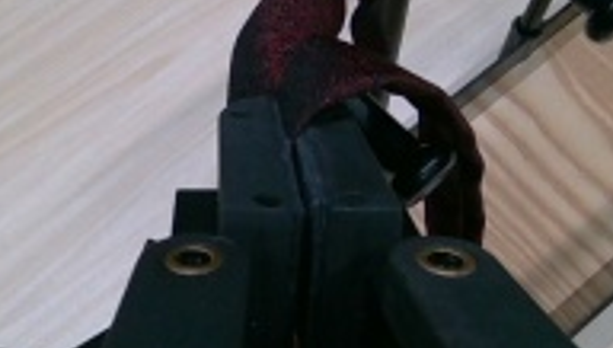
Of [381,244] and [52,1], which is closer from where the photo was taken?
[381,244]

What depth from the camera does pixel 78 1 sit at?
1.209ft

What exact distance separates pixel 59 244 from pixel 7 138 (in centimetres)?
6.6

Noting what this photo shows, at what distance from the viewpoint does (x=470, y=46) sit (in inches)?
13.57

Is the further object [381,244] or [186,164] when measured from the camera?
[186,164]

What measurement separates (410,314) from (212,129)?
0.268 metres

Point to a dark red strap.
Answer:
(320, 52)

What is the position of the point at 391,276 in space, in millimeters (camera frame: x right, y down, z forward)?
(9, 11, 78)

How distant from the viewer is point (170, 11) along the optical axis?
36.3 centimetres

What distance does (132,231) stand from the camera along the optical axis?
1.029 feet

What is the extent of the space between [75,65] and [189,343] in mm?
317

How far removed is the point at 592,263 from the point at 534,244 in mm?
23

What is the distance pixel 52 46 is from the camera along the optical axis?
35.7cm

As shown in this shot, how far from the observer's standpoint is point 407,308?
2.90 inches

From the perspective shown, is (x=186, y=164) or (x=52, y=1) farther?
(x=52, y=1)

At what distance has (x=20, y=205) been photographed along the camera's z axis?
32.1cm

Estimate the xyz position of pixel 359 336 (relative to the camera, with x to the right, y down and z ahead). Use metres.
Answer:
(0.006, 0.020, 0.088)

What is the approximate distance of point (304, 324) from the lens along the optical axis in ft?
0.294
